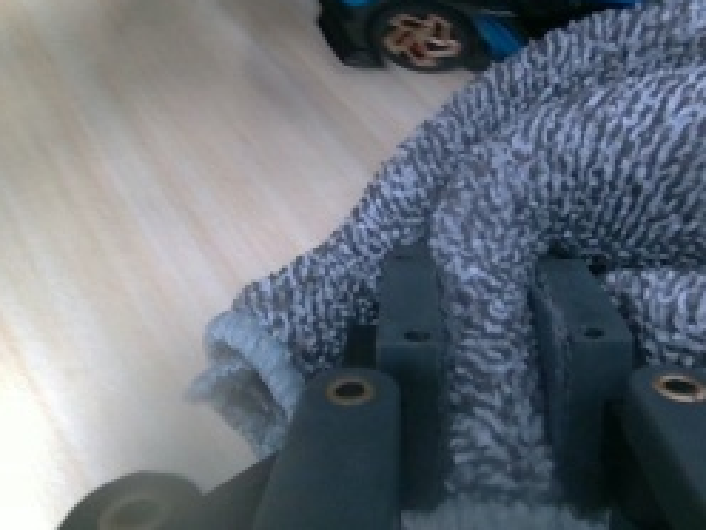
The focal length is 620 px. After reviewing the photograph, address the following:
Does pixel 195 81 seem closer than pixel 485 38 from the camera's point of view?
No

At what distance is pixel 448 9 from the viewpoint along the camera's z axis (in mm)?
131

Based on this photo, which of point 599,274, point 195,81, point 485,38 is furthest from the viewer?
point 195,81

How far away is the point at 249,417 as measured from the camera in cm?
9.9

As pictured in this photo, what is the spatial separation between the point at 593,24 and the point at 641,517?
72 mm

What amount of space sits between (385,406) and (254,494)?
1.7 cm

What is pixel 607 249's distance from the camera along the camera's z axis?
0.089 metres

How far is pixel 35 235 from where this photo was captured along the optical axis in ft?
0.491

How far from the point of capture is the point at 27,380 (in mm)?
137

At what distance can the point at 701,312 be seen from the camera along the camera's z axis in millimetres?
80

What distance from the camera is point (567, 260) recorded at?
9.0 centimetres

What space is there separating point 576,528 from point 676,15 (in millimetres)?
77

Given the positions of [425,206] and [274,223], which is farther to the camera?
[274,223]

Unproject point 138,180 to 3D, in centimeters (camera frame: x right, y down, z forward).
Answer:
(-4.9, -2.0, 15.0)

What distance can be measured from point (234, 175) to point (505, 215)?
0.247 ft

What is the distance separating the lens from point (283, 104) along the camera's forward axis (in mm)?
150

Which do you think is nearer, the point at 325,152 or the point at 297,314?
the point at 297,314

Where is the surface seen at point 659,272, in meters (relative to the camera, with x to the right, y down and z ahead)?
(0.045, 0.001, 0.086)

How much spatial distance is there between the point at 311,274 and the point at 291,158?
0.054 m

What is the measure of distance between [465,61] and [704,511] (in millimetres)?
114

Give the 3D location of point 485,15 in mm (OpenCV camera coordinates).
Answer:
(29, -54, 130)

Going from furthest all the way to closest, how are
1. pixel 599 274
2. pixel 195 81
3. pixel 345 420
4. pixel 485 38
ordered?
pixel 195 81, pixel 485 38, pixel 599 274, pixel 345 420

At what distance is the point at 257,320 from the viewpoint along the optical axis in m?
0.097
